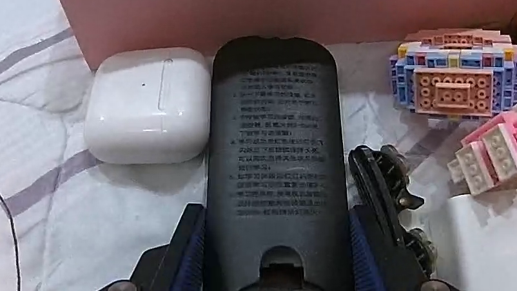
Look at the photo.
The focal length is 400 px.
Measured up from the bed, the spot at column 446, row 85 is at 25 millimetres.
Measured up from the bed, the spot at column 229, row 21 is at 15 millimetres.
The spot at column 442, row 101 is 20 millimetres above the bed.
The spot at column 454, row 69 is 29 millimetres above the bed.
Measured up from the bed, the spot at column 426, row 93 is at 18 millimetres.
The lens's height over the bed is 120 millimetres.
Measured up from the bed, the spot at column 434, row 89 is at 20 millimetres.
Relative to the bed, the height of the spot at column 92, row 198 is 0 millimetres.
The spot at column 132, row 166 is 0 millimetres above the bed.
